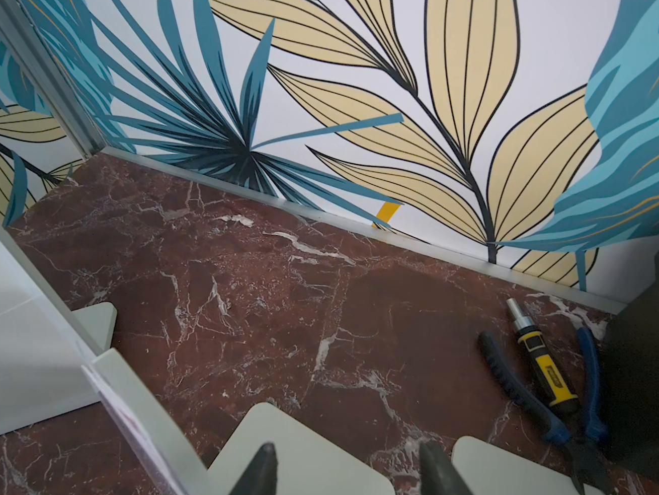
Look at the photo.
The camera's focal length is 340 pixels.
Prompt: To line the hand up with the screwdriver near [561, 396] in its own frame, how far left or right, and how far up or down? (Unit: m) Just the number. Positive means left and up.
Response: -0.197, -0.152

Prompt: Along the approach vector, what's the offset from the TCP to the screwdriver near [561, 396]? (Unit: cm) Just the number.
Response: 17.0

